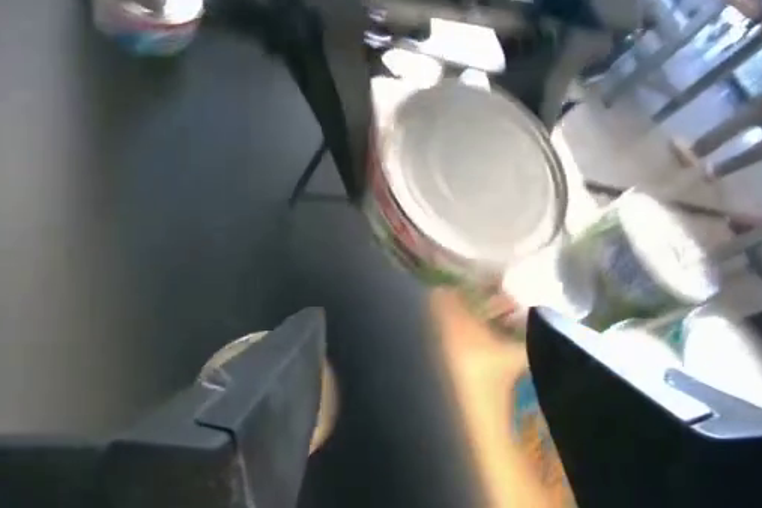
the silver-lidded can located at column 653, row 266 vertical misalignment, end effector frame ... Down: 2 in
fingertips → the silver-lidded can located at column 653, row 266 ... 9 in
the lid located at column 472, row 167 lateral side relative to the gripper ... Right
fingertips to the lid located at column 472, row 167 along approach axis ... 4 in
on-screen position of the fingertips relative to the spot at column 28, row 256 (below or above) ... Below
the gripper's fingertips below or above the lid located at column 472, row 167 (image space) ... Below
